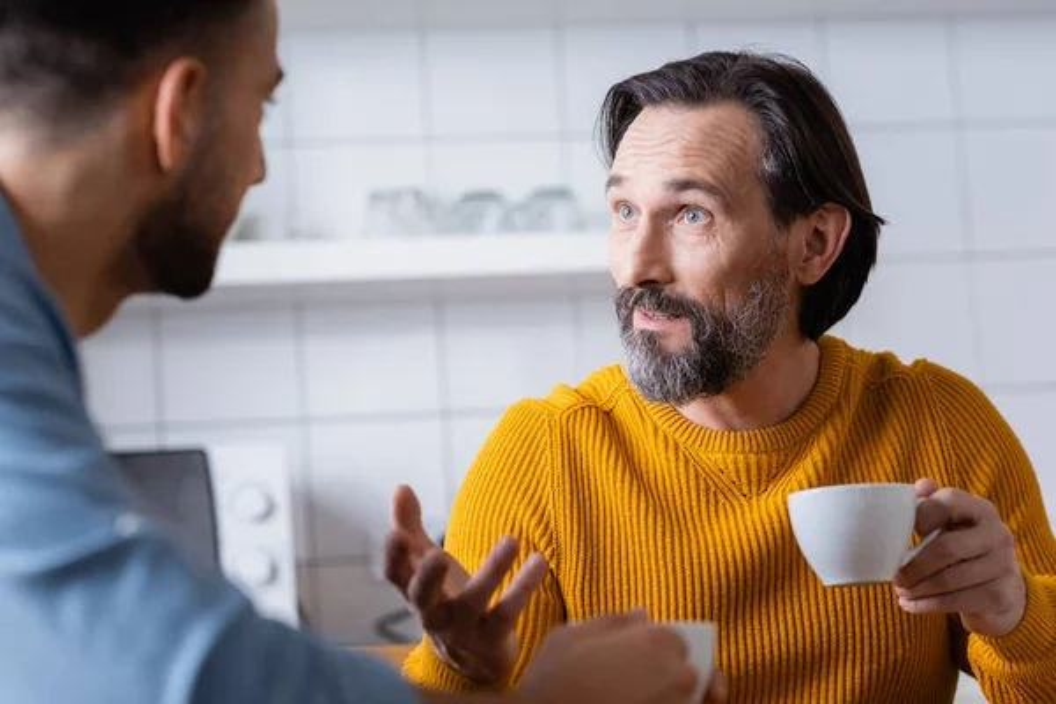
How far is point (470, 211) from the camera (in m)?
2.592
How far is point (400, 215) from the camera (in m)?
2.586
